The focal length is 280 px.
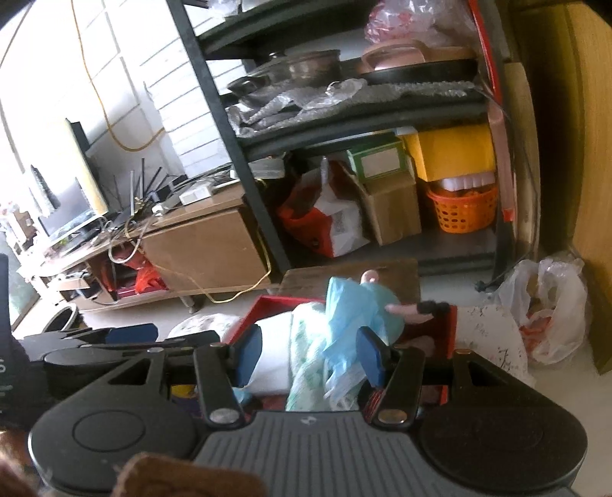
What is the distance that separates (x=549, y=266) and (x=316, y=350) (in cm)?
48.6

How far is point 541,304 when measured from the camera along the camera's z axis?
0.441 m

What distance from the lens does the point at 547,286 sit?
434mm

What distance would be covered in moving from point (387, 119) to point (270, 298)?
377 mm

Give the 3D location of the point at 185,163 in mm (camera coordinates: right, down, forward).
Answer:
(-459, -377, 949)

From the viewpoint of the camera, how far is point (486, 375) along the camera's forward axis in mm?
67

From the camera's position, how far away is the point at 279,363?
0.978 ft

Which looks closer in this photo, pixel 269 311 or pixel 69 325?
pixel 269 311

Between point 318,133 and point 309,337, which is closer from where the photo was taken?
point 309,337

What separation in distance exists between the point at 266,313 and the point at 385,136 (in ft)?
2.174

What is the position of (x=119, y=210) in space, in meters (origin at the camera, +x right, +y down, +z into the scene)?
(-0.839, -0.239, 1.045)

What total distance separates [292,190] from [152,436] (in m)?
0.744

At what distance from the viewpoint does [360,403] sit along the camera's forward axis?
0.794 ft

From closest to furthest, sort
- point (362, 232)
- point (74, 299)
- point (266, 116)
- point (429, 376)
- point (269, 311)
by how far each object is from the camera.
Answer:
point (429, 376), point (269, 311), point (266, 116), point (362, 232), point (74, 299)

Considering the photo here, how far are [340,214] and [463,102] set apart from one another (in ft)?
1.325

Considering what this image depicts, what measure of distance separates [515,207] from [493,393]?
2.020ft

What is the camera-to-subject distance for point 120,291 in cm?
99.3

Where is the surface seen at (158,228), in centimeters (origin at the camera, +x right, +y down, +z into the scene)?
(-43.9, -10.7, 75.1)

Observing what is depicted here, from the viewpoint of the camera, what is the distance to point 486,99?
0.371m

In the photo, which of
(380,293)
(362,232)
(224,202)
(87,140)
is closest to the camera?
(380,293)

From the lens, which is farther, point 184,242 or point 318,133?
point 184,242

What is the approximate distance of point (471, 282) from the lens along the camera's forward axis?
25.27 inches

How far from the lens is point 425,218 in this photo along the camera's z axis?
28.33 inches
